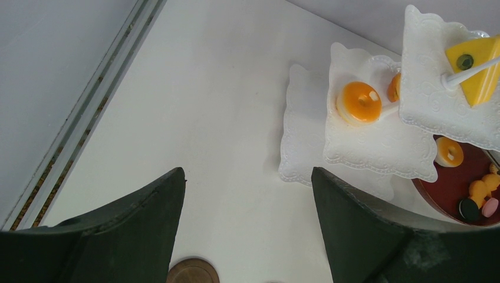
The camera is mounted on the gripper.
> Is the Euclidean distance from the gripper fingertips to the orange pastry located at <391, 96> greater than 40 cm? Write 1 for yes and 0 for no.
0
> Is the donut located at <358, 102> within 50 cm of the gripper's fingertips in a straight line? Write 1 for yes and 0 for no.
1
